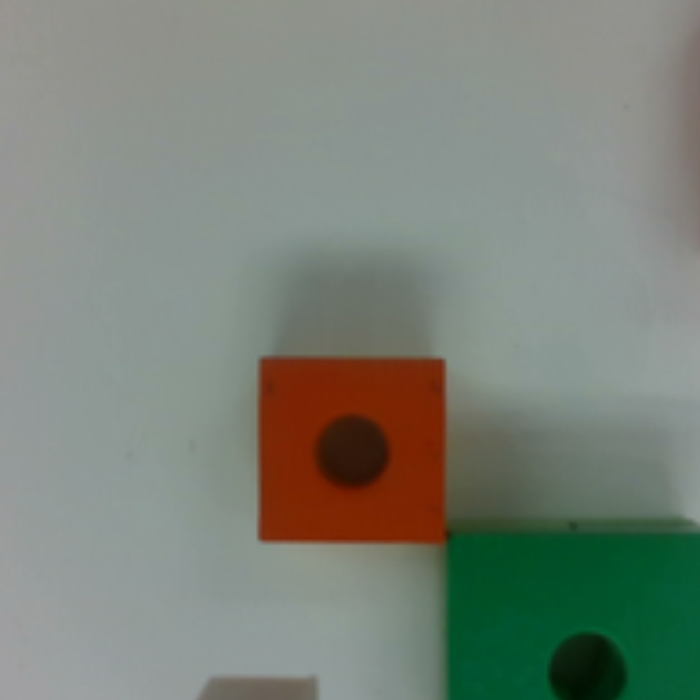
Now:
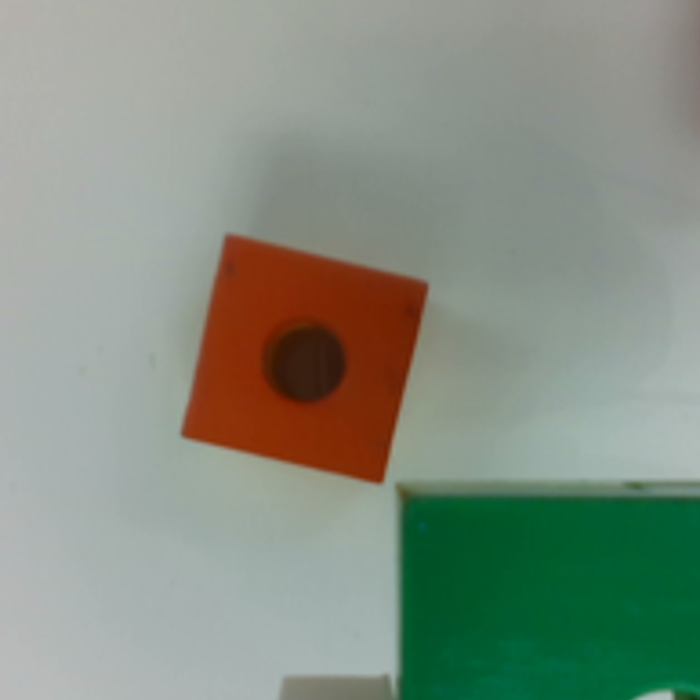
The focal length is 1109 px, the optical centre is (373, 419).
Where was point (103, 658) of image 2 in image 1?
out of view
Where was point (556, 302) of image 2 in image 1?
[564, 386]
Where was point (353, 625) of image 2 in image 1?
[389, 671]
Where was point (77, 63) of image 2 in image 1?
[144, 183]
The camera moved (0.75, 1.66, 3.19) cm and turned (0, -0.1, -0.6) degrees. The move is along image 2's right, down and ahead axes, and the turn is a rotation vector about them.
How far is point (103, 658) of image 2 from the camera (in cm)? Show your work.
In image 1: out of view, so can't triangulate
Estimated depth ≈ 23.0 cm
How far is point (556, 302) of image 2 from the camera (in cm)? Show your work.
In image 1: (564, 386)
Lens distortion: small
Without the rotation = (564, 386) rotated by (0, 0.1, 0.6) degrees = (566, 388)
Parallax in y = 388 − 302 = 86 px
Pixels from centre = 388 − 419 = -31 px
Depth = (focal length × move down − pixels from centre × move ahead) / parallax = (1109 × 1.66 − (-31) × 3.19) / 86 = (1840.94 − (-98.89)) / 86 = 1939.83 / 86 = 22.6 cm
